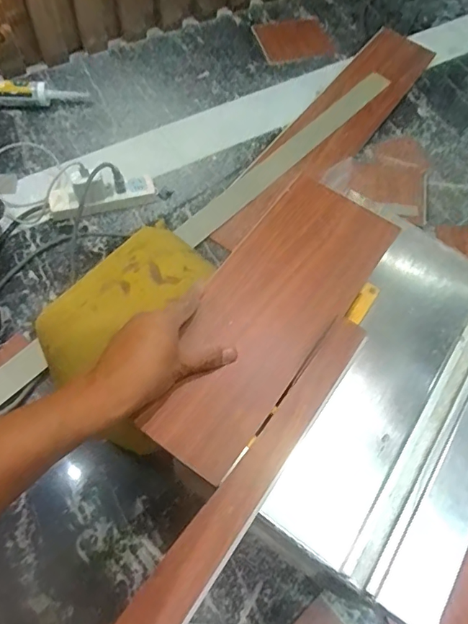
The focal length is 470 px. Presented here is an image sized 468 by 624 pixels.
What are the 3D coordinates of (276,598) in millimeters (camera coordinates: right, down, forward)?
(57, 387, 630)

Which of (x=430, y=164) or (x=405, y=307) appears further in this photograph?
(x=430, y=164)

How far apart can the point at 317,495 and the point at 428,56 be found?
1080 mm

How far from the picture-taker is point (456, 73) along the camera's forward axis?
3.636 feet

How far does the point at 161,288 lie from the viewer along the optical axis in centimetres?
55.1

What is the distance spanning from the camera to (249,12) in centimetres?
113.5

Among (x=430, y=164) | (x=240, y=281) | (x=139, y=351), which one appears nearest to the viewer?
(x=139, y=351)

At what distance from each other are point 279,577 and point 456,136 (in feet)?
3.113

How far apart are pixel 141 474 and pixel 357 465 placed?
0.355m

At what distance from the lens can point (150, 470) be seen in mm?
685

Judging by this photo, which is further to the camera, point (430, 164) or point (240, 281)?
point (430, 164)

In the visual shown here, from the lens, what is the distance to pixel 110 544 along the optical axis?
25.41 inches

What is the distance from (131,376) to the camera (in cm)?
41.8

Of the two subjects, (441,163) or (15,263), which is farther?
(441,163)

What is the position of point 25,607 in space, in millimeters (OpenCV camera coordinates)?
(-271, 384, 605)

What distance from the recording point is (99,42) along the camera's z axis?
103.2cm

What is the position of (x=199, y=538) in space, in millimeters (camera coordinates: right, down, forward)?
(-30, 199, 409)

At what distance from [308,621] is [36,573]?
369 millimetres

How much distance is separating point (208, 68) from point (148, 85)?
146 millimetres

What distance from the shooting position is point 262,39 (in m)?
1.111

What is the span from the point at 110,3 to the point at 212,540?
107.6cm

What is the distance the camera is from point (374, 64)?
108.5 cm

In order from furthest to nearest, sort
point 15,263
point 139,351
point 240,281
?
point 15,263
point 240,281
point 139,351
